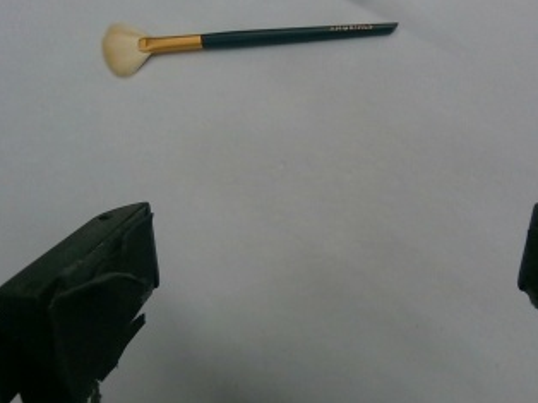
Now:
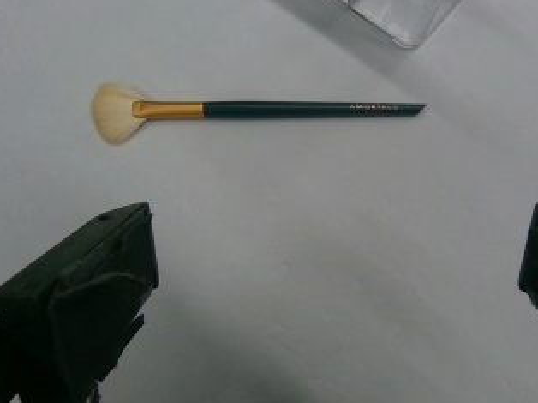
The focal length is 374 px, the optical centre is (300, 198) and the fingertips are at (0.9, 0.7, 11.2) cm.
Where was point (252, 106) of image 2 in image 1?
[245, 34]
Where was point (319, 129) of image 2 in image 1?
[305, 51]
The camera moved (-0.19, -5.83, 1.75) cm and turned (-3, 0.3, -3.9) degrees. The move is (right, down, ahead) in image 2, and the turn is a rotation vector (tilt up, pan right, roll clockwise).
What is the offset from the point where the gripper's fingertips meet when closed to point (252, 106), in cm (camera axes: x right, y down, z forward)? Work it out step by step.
Match in image 1: (245, 34)
Lens distortion: small
With the camera's turn undone = (245, 34) rotated by (3, -0.3, 3.9) degrees = (254, 6)
Shift in y = 6 - 106 = -100 px
Pixels from centre = 6 - 198 = -192 px
Depth = (focal length * move down - pixels from centre * move ahead) / shift = (374 * (-5.83) - (-192) * 1.75) / (-100) = (-2180.42 - (-336)) / (-100) = -1844.42 / (-100) = 18.4 cm
Right of the camera = (x - centre x) * depth / focal length = (252 - 300) * 18.4 / 374 = -2.4 cm
Down from the camera = (y - centre y) * depth / focal length = (106 - 198) * 18.4 / 374 = -4.5 cm
From the fingertips = (right, down, depth) - fingertips = (-2.4, -4.5, 18.4) - (0.9, 0.7, 11.2) = (-3.3, -5.2, 7.2) cm
Between the fingers? no
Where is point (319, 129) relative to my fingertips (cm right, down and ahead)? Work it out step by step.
Match in image 1: (305, 51)
Lens distortion: small
With the camera's turn undone = (305, 51) rotated by (3, -0.3, 3.9) degrees = (314, 29)
Shift in y = 29 - 129 = -100 px
Pixels from centre = 29 - 198 = -169 px
Depth = (focal length * move down - pixels from centre * move ahead) / shift = (374 * (-5.83) - (-169) * 1.75) / (-100) = (-2180.42 - (-295.75)) / (-100) = -1884.67 / (-100) = 18.8 cm
Right of the camera = (x - centre x) * depth / focal length = (319 - 300) * 18.8 / 374 = 1.0 cm
Down from the camera = (y - centre y) * depth / focal length = (129 - 198) * 18.8 / 374 = -3.5 cm
From the fingertips = (right, down, depth) - fingertips = (1.0, -3.5, 18.8) - (0.9, 0.7, 11.2) = (0.1, -4.2, 7.6) cm
Between the fingers? no
